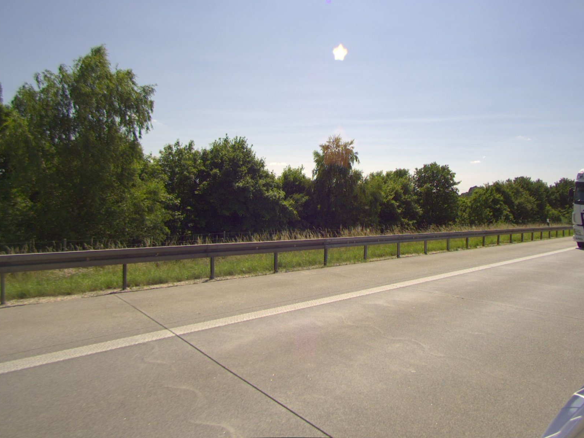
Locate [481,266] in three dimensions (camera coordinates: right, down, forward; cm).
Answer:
(554, 135, 1054)

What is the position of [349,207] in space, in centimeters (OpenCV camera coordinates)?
(605, -121, 3815)

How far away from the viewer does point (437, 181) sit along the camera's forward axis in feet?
188

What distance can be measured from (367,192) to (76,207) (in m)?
26.6

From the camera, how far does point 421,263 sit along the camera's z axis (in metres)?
11.3

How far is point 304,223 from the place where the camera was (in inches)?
1420

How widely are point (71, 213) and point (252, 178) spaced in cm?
1810

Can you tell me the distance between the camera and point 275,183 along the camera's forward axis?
3460 cm

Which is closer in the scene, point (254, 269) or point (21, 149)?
point (254, 269)

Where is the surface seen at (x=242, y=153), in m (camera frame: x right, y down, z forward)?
(-4.70, -5.96, 34.44)

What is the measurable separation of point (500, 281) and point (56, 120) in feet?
68.3

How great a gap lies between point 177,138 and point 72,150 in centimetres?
1718

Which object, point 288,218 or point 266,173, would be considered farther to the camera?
point 288,218

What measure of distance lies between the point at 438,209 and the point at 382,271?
50072 millimetres

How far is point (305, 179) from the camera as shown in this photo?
39143 millimetres

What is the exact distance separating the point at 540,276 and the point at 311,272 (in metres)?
5.69

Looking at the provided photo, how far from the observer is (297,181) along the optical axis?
38510mm

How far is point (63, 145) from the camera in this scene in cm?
1826

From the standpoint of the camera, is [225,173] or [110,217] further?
[225,173]

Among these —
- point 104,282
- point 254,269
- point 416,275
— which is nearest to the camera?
point 104,282

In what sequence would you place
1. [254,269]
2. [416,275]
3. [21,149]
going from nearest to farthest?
1. [416,275]
2. [254,269]
3. [21,149]

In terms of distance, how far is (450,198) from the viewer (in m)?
53.1

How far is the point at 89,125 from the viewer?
19.0 m
